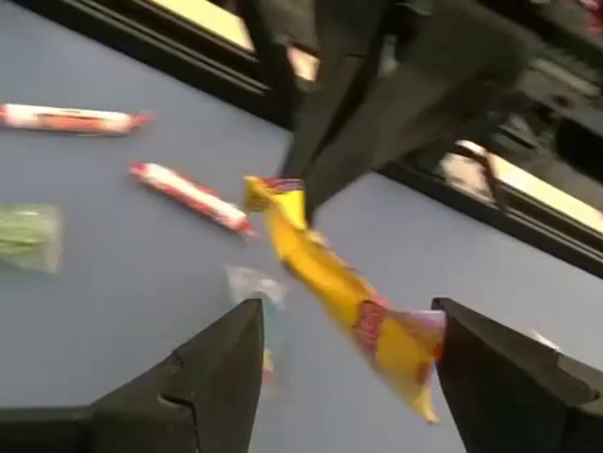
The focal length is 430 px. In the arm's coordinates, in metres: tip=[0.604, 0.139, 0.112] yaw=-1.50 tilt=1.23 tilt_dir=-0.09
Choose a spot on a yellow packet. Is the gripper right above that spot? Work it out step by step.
Yellow packet: at (397, 337)
Where the gripper would land: (349, 315)
Gap right in the picture ≈ 0.007 m
Gap up in the picture ≈ -0.011 m
Picture right, in the arm's axes = (cos(yaw), sin(yaw)) = (cos(-1.50), sin(-1.50)) = (0.071, -0.997)
Picture up, in the arm's axes = (-sin(yaw), cos(yaw)) = (0.997, 0.071)
Move = gap right · picture right + gap up · picture up = 0.007 · (0.071, -0.997) + (-0.011) · (0.997, 0.071) = (-0.010, -0.008) m
Goal = tip + move = (0.604, 0.139) + (-0.010, -0.008) = (0.594, 0.131) m
Length of the move = √((-0.010)² + (-0.008)²) = 0.013 m
Lined up (within 0.02 m)? 0.013 < 0.02, so yes
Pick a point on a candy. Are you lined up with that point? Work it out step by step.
Candy: at (160, 177)
Where the gripper would land: (349, 315)
Gap right in the picture ≈ -0.065 m
Gap up in the picture ≈ 0.144 m
Picture right, in the arm's axes = (cos(yaw), sin(yaw)) = (cos(-1.50), sin(-1.50)) = (0.071, -0.997)
Picture up, in the arm's axes = (-sin(yaw), cos(yaw)) = (0.997, 0.071)
Move = gap right · picture right + gap up · picture up = -0.065 · (0.071, -0.997) + 0.144 · (0.997, 0.071) = (0.139, 0.075) m
Goal = tip + move = (0.604, 0.139) + (0.139, 0.075) = (0.743, 0.214) m
Length of the move = √(0.139² + 0.075²) = 0.158 m
Lined up (within 0.02 m)? 0.158 ≥ 0.02, so no
